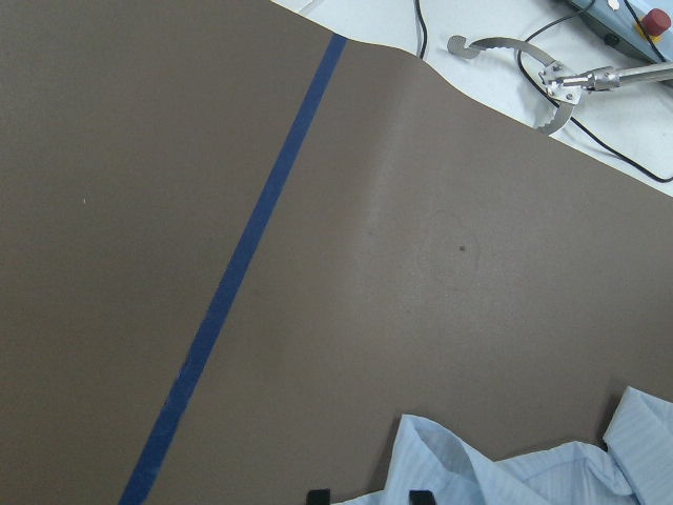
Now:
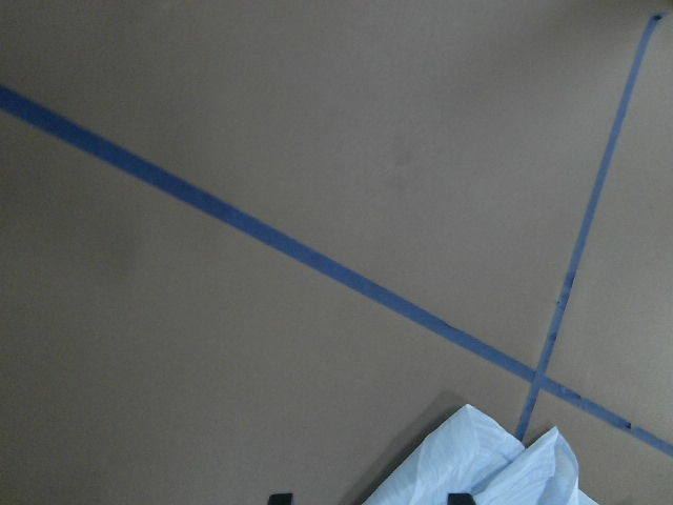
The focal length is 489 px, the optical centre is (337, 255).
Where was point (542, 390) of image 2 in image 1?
out of view
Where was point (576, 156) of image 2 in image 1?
out of view
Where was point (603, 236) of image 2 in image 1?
out of view
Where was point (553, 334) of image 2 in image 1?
out of view
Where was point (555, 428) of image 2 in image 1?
out of view
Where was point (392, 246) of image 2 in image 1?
out of view
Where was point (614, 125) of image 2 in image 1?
out of view
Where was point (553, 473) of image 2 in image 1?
out of view
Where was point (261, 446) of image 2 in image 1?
out of view
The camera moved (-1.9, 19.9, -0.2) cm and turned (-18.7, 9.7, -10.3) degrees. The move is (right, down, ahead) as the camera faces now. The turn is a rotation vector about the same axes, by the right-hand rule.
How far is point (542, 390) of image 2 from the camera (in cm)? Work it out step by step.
In image 1: out of view, so can't triangulate
Depth ~ 35.0 cm
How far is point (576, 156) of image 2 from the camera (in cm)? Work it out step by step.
In image 1: out of view, so can't triangulate
Depth ~ 36.7 cm
